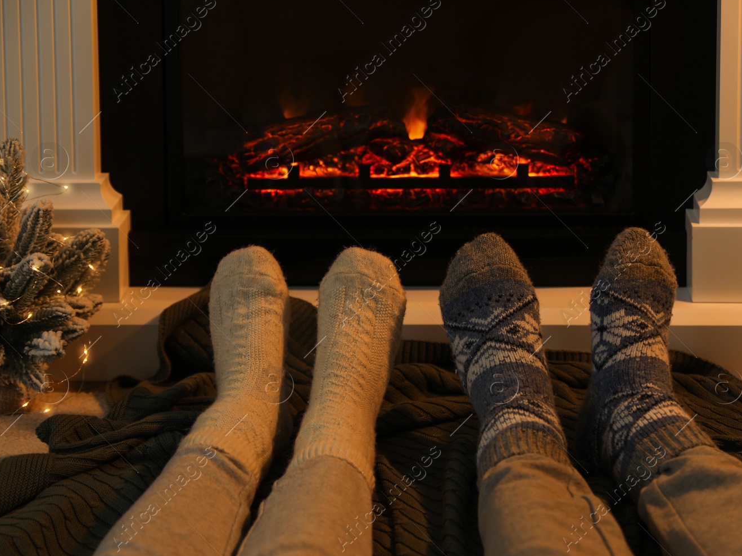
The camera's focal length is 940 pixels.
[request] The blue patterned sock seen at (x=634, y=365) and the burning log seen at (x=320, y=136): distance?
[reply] 0.70m
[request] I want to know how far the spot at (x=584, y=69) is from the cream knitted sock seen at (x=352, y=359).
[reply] 0.70m
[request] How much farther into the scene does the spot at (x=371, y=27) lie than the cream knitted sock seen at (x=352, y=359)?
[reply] 0.45m
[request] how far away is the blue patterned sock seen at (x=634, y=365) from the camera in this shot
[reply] 0.99m
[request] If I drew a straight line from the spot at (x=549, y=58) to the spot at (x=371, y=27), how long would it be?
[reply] 0.28m
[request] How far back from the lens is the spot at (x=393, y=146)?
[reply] 1.50m
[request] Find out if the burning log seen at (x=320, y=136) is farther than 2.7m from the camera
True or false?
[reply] False
